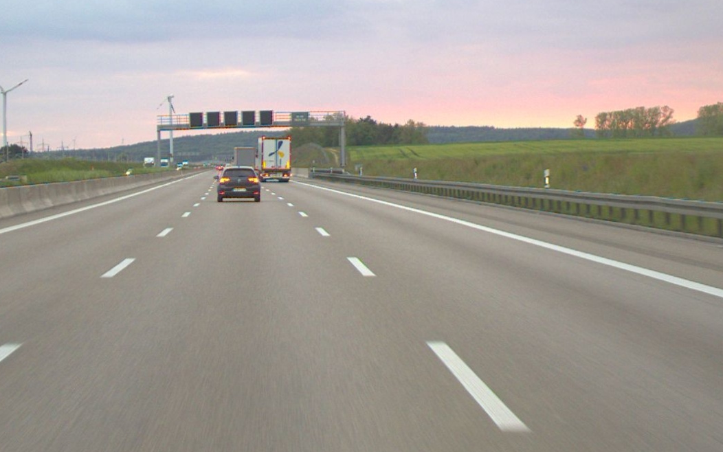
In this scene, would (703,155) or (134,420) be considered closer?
(134,420)

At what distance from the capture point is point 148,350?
18.9 m

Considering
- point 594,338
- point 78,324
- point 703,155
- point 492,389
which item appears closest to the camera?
point 492,389

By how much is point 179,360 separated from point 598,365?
126 inches

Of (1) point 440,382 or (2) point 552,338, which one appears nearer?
(1) point 440,382

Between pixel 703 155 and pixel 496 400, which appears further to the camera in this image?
pixel 703 155

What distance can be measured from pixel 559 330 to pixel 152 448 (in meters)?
9.29

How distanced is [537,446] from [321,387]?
11.5 feet

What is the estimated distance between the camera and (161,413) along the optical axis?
14.2 m

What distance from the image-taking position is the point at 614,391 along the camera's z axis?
51.6 ft

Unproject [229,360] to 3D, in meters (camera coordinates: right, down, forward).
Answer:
(-1.01, 1.02, 18.00)

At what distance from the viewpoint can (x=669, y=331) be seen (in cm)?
2130

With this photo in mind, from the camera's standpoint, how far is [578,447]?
1269cm

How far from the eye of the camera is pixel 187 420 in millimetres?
13849

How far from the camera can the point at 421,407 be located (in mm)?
14637

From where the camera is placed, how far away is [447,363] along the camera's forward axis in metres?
17.9

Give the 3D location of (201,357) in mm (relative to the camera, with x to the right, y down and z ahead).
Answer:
(-1238, 1008, 18185)

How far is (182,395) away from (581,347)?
5.01m

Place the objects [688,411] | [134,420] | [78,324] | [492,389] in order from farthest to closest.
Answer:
[78,324], [492,389], [688,411], [134,420]

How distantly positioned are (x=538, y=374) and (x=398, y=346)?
93.9 inches

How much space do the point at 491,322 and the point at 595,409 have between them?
25.1 ft

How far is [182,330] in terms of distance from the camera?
20.9 m

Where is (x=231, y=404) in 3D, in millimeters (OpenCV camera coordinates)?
(-807, 1108, 14672)
